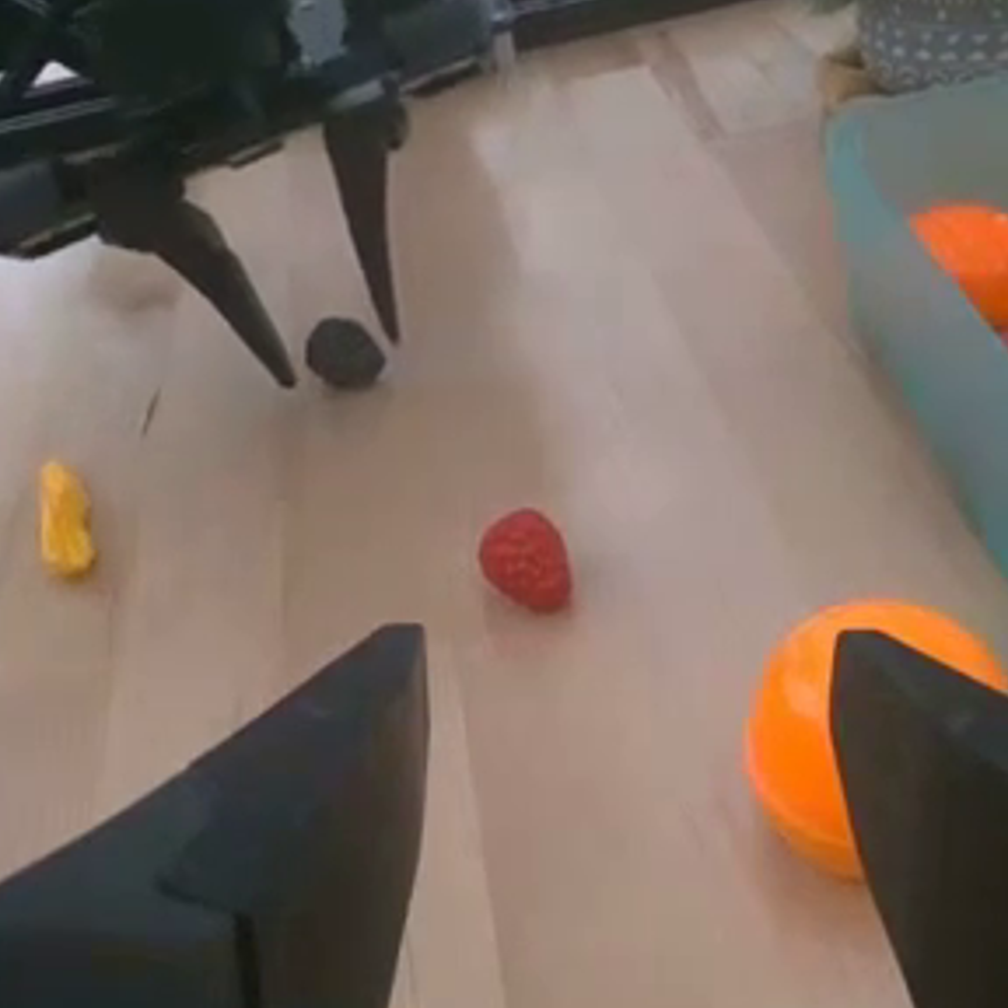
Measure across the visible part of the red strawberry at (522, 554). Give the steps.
Real size ≈ 2.9 cm
Opposite edges: (493, 525), (570, 601)
Size in the image = √((570 - 493)² + (601 - 525)²) = 108 px
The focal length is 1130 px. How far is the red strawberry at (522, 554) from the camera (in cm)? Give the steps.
Distance = focal length · real size / size in the image = 1130 · 2.9 / 108 = 30.3 cm
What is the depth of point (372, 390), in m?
0.404
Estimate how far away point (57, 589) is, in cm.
34.7
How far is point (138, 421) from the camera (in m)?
0.413
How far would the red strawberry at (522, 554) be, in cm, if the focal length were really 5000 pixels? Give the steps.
Distance = focal length · real size / size in the image = 5000 · 2.9 / 108 = 134.3 cm
